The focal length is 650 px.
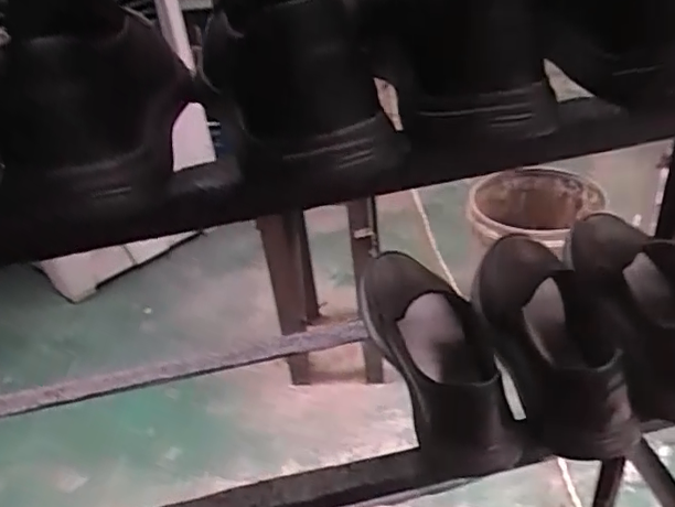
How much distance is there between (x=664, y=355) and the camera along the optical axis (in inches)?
21.59

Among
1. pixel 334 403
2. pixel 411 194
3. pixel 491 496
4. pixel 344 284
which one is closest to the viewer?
pixel 491 496

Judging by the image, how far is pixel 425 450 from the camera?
0.535 m

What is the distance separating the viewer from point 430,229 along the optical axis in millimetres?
2208

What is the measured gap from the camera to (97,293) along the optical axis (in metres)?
1.948

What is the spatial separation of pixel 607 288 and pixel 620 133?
1.014ft

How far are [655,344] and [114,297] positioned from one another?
1672 millimetres

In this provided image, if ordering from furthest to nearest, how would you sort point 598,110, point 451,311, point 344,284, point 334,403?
point 344,284 → point 334,403 → point 451,311 → point 598,110

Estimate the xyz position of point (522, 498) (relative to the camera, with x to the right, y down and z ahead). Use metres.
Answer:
(0.356, 0.473, 1.254)

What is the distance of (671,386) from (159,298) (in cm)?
159.2

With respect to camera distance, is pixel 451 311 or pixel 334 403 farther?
pixel 334 403

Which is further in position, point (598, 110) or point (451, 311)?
point (451, 311)

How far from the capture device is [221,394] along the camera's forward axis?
1.561 metres

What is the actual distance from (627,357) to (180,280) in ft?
5.063

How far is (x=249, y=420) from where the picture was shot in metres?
1.525

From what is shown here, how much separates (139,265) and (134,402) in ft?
1.819

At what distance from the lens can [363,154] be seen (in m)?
0.320

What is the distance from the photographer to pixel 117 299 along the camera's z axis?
6.349 feet

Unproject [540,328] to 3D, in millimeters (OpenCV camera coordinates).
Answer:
(209, 78, 667)

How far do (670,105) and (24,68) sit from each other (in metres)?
0.344

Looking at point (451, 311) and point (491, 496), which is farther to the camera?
point (491, 496)

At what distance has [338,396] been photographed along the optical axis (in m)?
1.504

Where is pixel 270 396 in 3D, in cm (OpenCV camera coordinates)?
(-15.7, 33.6, 153.1)
